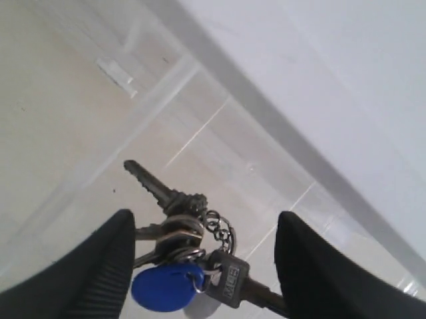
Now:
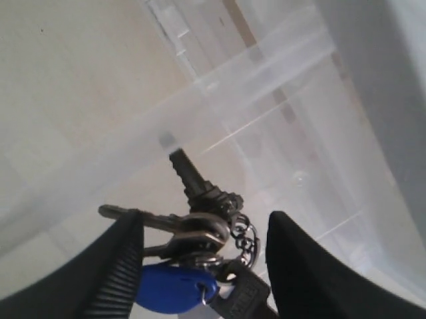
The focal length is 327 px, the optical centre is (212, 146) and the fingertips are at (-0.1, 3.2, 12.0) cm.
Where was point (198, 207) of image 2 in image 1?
[172, 213]
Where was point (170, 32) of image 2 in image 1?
[120, 81]
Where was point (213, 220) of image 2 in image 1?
[186, 219]
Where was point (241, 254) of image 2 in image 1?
[222, 245]
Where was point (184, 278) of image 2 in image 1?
[174, 273]
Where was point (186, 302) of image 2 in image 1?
[182, 294]
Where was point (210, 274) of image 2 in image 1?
[197, 266]
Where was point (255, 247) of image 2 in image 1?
[231, 235]
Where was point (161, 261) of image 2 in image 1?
[153, 265]
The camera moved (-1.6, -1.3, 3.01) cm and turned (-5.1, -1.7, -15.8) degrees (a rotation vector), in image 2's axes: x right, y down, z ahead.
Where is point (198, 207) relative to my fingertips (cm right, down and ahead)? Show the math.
Match in image 1: (172, 213)
Lens distortion: small
Without the rotation = (172, 213) rotated by (5.1, 1.7, 15.8) degrees = (170, 171)
Disparity in y = 171 - 207 = -36 px
Pixels from centre = 171 - 146 = 25 px
Depth = (focal length · move down - pixels from centre · move ahead) / disparity = (327 · (-1.3) - 25 · 3.01) / (-36) = (-425.1 - 75.25) / (-36) = -500.35 / (-36) = 13.9 cm
Right of the camera = (x - centre x) · depth / focal length = (198 - 212) · 13.9 / 327 = -0.6 cm
Down from the camera = (y - centre y) · depth / focal length = (207 - 146) · 13.9 / 327 = 2.6 cm
Offset = (right, down, depth) - fingertips = (-0.6, 2.6, 13.9) - (-0.1, 3.2, 12.0) = (-0.5, -0.6, 1.9) cm
If I closed now, would that point be between the fingertips? no
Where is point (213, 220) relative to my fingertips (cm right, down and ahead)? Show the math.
Match in image 1: (186, 219)
Lens distortion: small
Without the rotation = (186, 219) rotated by (5.1, 1.7, 15.8) degrees = (181, 181)
Disparity in y = 181 - 220 = -39 px
Pixels from centre = 181 - 146 = 35 px
Depth = (focal length · move down - pixels from centre · move ahead) / disparity = (327 · (-1.3) - 35 · 3.01) / (-39) = (-425.1 - 105.35) / (-39) = -530.45 / (-39) = 13.6 cm
Right of the camera = (x - centre x) · depth / focal length = (213 - 212) · 13.6 / 327 = 0.0 cm
Down from the camera = (y - centre y) · depth / focal length = (220 - 146) · 13.6 / 327 = 3.1 cm
Offset = (right, down, depth) - fingertips = (0.0, 3.1, 13.6) - (-0.1, 3.2, 12.0) = (0.1, -0.1, 1.6) cm
If I closed now, would that point be between the fingertips? no
